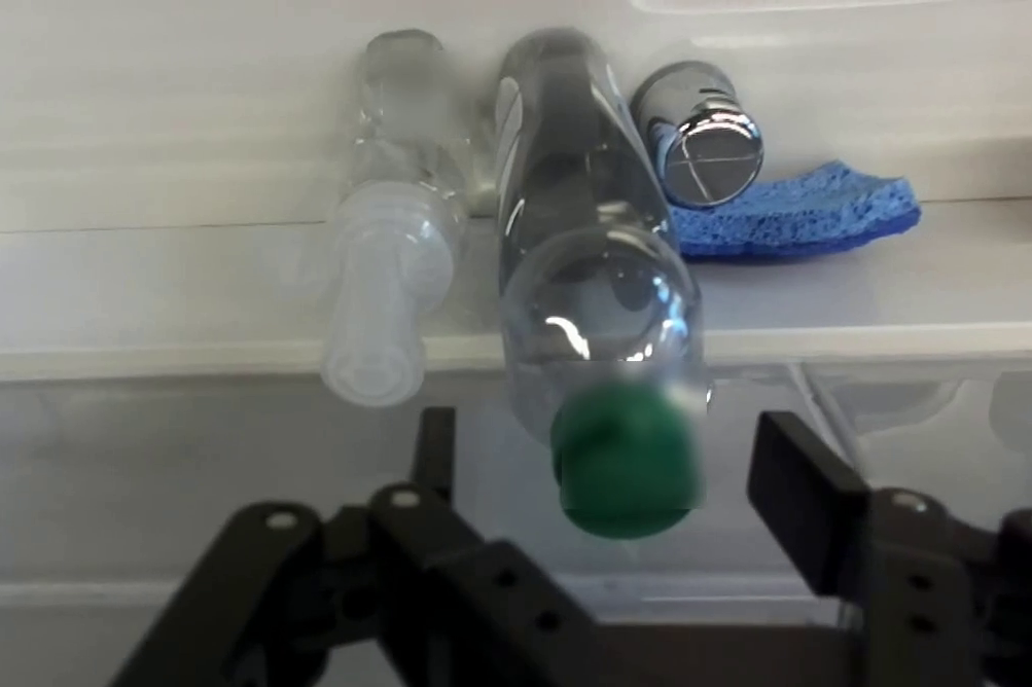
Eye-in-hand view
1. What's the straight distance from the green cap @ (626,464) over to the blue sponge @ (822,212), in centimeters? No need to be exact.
19 cm
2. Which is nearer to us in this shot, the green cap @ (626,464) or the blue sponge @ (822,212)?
the green cap
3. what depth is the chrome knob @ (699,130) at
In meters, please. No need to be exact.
0.29 m
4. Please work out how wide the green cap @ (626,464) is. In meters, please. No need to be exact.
0.03 m
